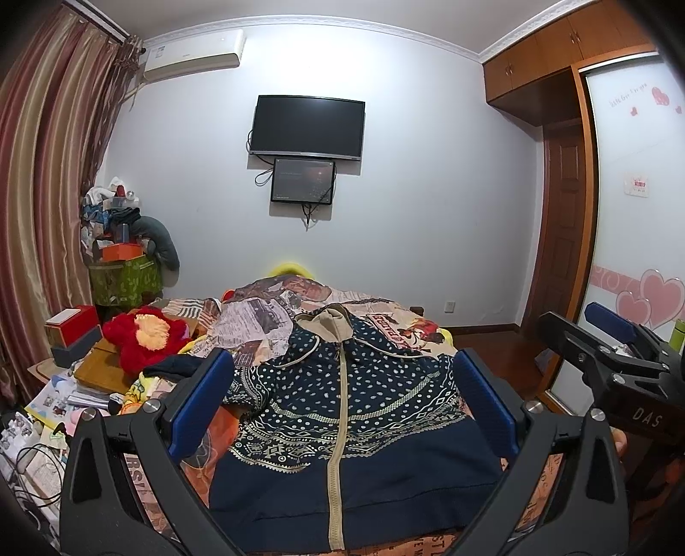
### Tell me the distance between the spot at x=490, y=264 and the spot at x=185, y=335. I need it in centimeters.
approx. 221 cm

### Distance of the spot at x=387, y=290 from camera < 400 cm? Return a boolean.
true

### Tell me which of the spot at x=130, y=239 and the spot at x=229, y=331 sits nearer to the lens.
the spot at x=229, y=331

